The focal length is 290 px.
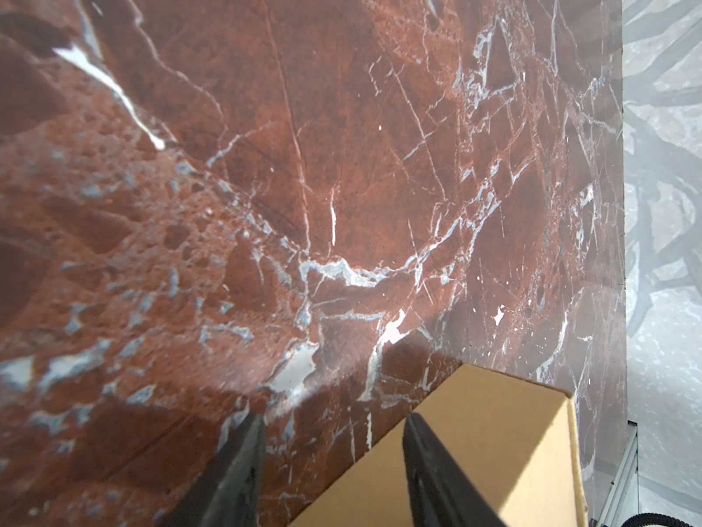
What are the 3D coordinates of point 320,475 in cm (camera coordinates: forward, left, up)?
(11.3, 1.2, -7.6)

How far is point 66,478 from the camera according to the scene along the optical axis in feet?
0.21

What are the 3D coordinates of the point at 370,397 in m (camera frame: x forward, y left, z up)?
(0.130, -0.008, -0.054)

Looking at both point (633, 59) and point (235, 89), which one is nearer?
point (235, 89)

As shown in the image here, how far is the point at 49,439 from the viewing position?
0.06m

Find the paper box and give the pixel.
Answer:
(504, 438)

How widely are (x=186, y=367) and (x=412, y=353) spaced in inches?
4.01

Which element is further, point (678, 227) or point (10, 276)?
point (678, 227)

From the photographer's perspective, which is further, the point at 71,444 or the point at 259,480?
the point at 259,480

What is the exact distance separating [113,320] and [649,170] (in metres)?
0.66

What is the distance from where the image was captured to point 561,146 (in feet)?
0.92

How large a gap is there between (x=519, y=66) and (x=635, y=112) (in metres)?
0.40

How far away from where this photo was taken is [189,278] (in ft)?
0.27

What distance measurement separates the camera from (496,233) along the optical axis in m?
0.20

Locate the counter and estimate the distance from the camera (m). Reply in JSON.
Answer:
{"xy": [322, 159], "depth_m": 0.111}

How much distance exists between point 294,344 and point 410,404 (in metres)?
0.07

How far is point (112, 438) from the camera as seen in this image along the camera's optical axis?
0.07 meters

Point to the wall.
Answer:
(686, 229)

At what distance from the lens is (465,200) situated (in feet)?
0.58

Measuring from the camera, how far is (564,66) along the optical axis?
28.2 cm
